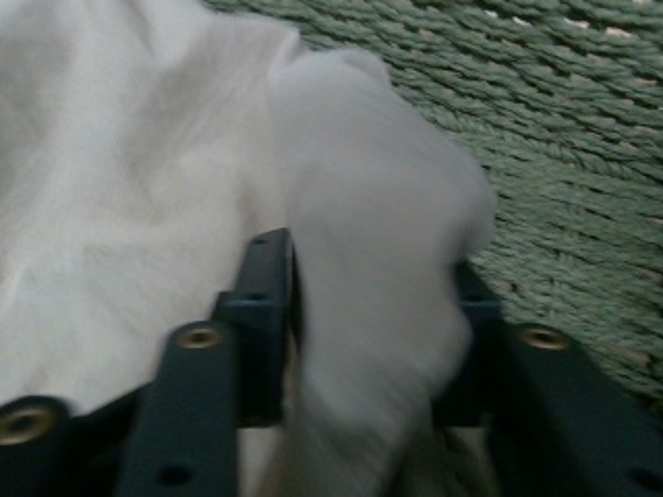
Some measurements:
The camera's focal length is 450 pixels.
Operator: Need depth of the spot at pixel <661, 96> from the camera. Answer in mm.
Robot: It's 142 mm away.
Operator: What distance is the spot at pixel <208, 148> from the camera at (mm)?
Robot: 159 mm, roughly.
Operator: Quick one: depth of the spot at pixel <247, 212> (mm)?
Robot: Approximately 146 mm.
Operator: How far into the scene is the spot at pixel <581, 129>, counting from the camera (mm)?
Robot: Looks like 163 mm.
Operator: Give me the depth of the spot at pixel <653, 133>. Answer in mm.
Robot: I'd say 154 mm.
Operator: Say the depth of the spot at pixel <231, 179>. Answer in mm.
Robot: That's 154 mm.
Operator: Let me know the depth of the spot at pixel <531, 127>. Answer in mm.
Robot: That's 170 mm.
